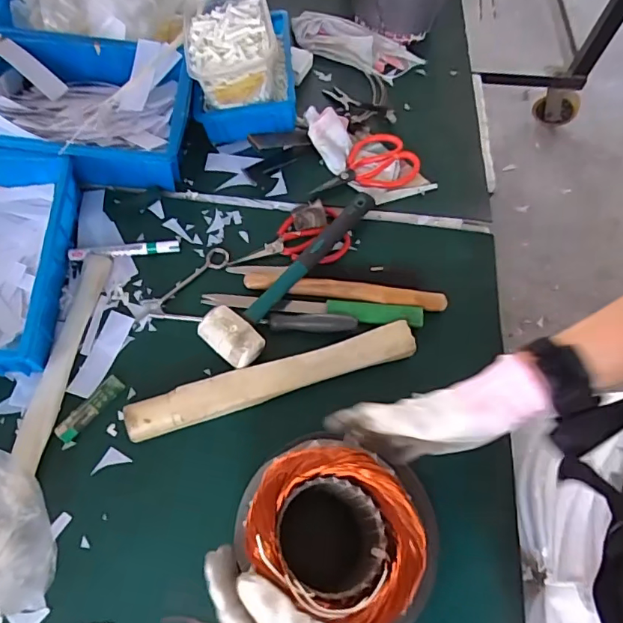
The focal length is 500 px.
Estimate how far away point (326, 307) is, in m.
0.613
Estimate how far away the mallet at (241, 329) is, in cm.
62.2
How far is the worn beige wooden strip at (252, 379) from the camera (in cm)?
56.7
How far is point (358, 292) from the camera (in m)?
0.614
